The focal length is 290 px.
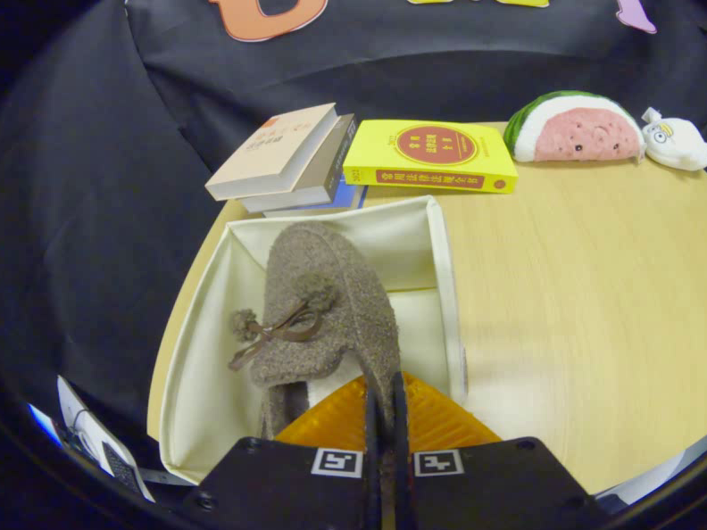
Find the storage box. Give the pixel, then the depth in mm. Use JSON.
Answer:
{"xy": [212, 386], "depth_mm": 191}

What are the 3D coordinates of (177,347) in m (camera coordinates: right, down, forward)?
(-0.132, 0.070, 0.174)

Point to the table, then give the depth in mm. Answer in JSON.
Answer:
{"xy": [605, 304], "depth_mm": 235}

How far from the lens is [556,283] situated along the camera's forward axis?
0.909 feet

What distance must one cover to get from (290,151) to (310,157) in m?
0.04

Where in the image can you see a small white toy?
[677, 144]

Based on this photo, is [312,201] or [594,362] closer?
[594,362]

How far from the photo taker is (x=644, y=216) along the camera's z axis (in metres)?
0.28

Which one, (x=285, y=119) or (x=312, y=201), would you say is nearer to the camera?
(x=312, y=201)

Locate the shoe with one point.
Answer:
(328, 304)

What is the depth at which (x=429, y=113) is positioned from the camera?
0.64 m

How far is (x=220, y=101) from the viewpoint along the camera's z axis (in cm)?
63.6

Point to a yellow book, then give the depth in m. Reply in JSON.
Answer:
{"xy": [433, 155], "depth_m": 0.402}

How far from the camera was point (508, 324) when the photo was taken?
0.881ft

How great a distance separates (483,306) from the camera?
291mm

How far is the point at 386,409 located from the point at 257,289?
21.1 centimetres

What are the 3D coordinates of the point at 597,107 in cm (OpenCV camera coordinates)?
(41.6, -31.8, 28.5)

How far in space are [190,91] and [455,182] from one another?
825 millimetres

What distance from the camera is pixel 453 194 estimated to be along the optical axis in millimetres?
416

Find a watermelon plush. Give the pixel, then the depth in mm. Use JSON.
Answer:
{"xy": [576, 128], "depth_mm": 320}

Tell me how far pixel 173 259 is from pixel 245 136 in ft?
1.56

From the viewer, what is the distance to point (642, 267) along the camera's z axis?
0.24m

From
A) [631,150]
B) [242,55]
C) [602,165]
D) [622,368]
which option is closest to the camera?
[622,368]
